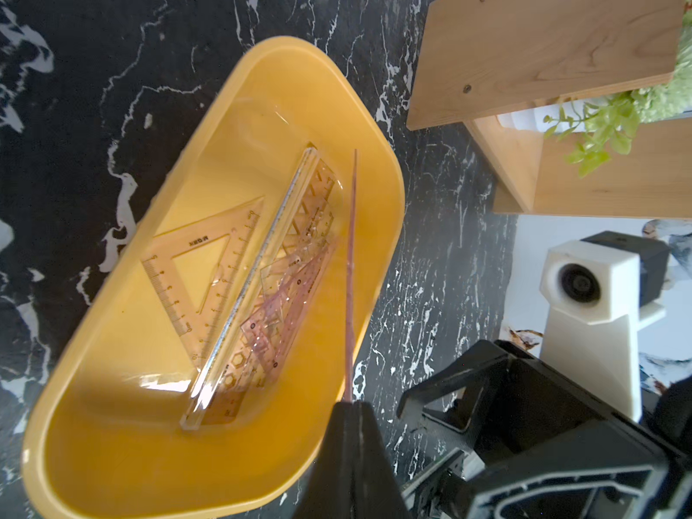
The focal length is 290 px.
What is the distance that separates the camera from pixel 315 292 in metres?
0.263

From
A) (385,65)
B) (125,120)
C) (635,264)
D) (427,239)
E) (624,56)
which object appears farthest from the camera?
(427,239)

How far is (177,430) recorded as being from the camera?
0.191 meters

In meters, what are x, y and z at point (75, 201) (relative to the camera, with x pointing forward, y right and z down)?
(0.150, -0.137, -0.028)

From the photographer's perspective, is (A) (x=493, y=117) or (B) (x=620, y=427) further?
(A) (x=493, y=117)

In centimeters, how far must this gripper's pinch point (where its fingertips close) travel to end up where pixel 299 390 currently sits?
15.1

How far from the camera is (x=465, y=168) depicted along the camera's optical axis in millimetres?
477

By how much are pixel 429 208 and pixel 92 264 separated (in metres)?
0.360

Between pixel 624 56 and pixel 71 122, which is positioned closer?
pixel 71 122

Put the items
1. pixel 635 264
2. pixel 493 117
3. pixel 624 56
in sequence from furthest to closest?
pixel 493 117 > pixel 624 56 > pixel 635 264

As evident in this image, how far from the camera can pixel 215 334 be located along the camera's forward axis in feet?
0.672

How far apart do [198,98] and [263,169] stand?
55 millimetres

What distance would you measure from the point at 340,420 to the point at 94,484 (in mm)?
127

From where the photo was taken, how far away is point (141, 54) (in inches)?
6.33

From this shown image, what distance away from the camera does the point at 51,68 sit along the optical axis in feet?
0.454

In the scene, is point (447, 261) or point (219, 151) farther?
point (447, 261)

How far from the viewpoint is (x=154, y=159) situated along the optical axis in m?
0.171

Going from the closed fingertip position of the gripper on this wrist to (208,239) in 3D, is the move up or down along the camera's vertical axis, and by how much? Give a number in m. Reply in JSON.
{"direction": "up", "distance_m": 0.061}

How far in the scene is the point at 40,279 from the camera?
14.5cm

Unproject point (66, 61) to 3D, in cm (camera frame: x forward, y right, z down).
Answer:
(14.1, -13.4, -8.9)

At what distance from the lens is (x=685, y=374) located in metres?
0.557

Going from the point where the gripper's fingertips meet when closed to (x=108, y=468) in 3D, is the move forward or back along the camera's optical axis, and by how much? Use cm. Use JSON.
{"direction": "forward", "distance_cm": 4.7}

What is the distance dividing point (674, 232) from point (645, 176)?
279 millimetres

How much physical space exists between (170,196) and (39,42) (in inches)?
3.84

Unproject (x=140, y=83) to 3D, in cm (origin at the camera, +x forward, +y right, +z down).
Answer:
(16.2, -11.4, -9.2)

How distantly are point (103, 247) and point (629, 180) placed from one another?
67.6cm

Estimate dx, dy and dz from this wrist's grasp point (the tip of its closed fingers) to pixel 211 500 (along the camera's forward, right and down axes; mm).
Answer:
(62, -74, 71)
